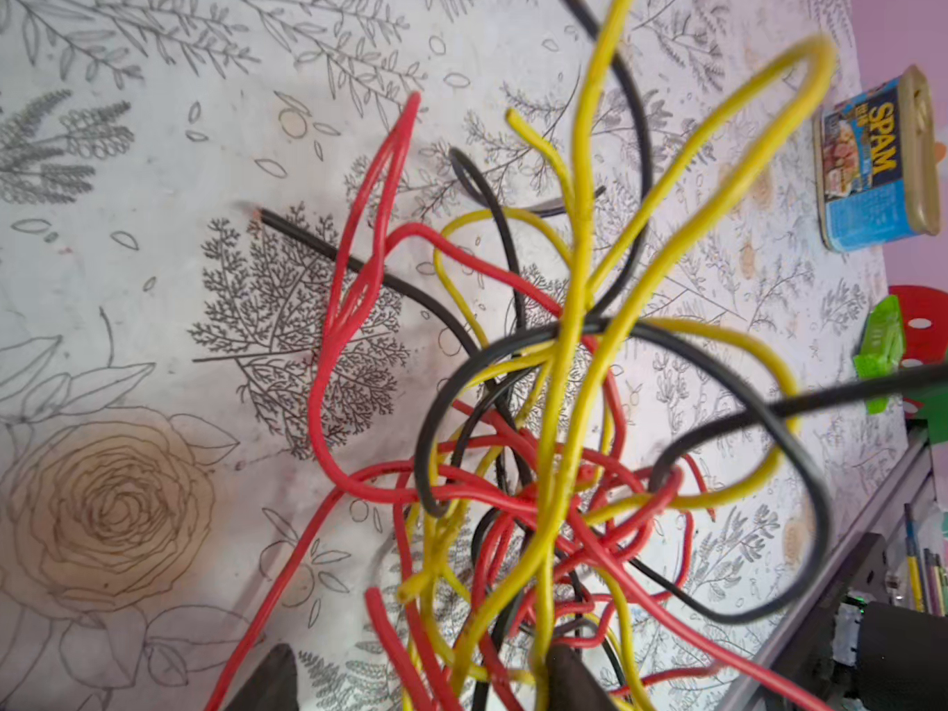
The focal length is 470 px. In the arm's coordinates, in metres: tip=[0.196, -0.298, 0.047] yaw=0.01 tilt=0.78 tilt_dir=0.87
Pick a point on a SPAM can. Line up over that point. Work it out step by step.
SPAM can: pixel (879, 200)
Where the gripper would land: (338, 614)
Error right in the image: about 0.363 m
Error up in the image: about 0.195 m
Image right, in the arm's axes = (cos(yaw), sin(yaw)) = (cos(0.01), sin(0.01)) = (1.000, 0.010)
Image up, in the arm's axes = (-sin(yaw), cos(yaw)) = (-0.010, 1.000)
Move = error right * image right + error up * image up = 0.363 * (1.000, 0.010) + 0.195 * (-0.010, 1.000) = (0.361, 0.199) m
Target = tip + move = (0.196, -0.298) + (0.361, 0.199) = (0.557, -0.099) m
Length of the move = sqrt(0.361^2 + 0.199^2) = 0.412 m
Lined up before moving (within 0.02 m)? 0.412 >= 0.02, so no
